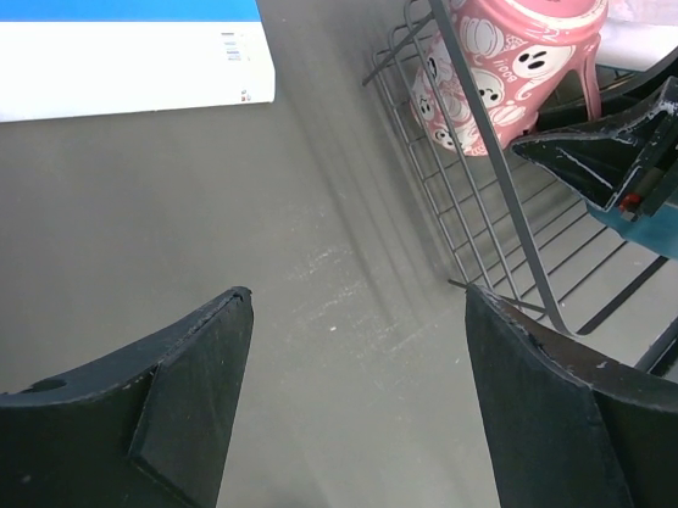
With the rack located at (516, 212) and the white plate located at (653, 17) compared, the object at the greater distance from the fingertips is the white plate.
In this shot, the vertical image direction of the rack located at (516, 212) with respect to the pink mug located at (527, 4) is down.
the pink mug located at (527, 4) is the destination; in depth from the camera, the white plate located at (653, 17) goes closer
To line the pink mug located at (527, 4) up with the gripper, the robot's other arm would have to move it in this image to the left.
